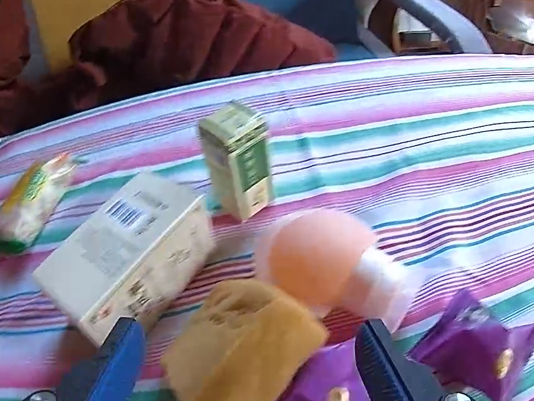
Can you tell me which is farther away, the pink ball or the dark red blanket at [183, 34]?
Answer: the dark red blanket
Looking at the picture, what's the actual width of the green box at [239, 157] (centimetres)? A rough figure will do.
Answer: around 4 cm
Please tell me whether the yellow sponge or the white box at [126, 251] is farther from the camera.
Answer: the white box
